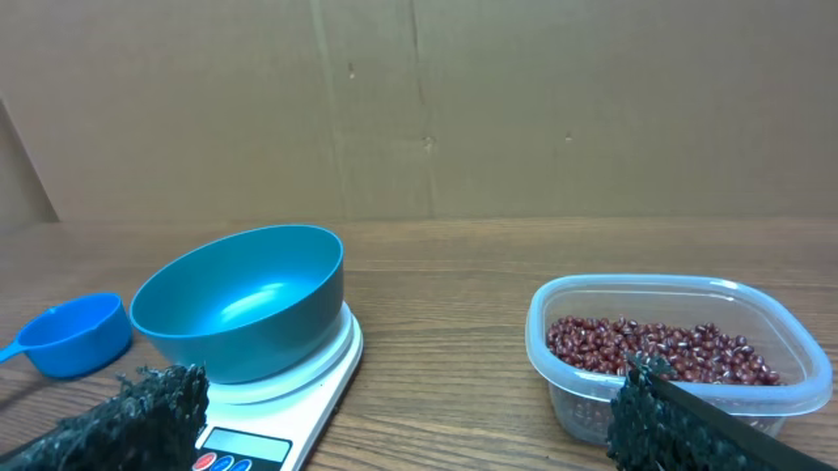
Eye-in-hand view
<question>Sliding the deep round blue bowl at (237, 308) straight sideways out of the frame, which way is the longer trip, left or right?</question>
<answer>right</answer>
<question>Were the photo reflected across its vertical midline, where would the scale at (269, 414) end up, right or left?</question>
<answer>right</answer>
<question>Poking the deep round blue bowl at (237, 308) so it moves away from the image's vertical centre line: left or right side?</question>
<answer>right</answer>
